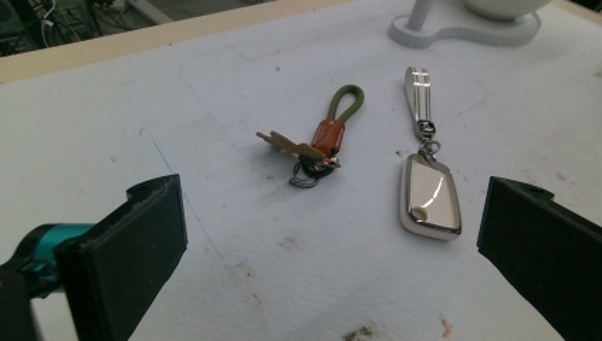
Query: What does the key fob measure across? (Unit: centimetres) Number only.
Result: 4.1
